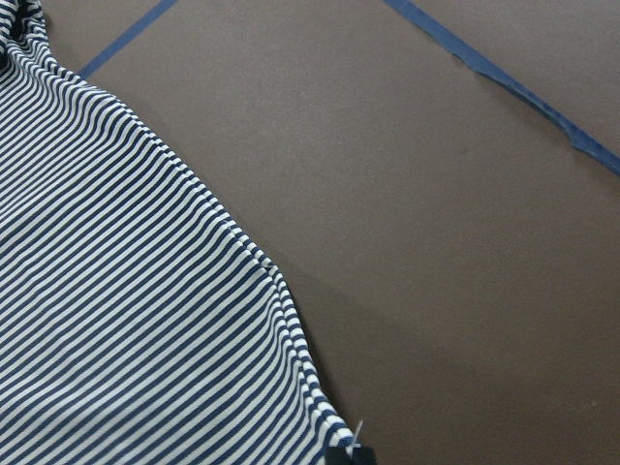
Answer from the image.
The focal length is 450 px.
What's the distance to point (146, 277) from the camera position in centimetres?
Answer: 24.9
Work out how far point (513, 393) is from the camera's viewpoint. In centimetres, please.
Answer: 19.6
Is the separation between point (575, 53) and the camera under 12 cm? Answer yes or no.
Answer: no
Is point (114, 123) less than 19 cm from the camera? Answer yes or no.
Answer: no
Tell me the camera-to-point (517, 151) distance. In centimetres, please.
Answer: 22.7
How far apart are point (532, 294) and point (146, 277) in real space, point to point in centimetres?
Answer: 19.8
